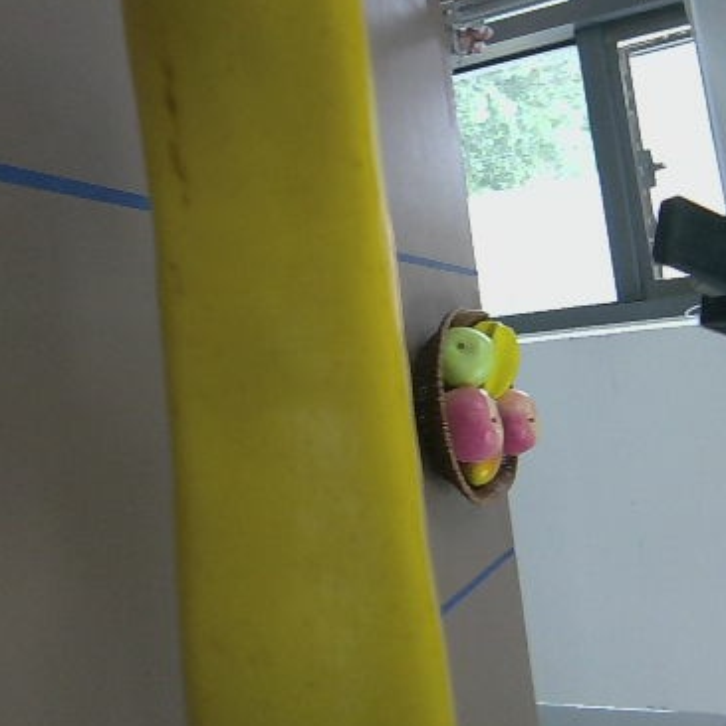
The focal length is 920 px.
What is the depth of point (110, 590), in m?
0.54
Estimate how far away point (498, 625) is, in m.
1.19
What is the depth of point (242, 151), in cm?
13.3
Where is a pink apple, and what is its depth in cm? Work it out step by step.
Location: (473, 417)
Edge pixels: (465, 388), (483, 459)
Apparent size = √((483 − 465)² + (459 − 388)²) = 73 px
Actual size ≈ 8.0 cm
Distance from the camera = focal length × actual size / apparent size = 920 × 8.0 / 73 = 100.8 cm
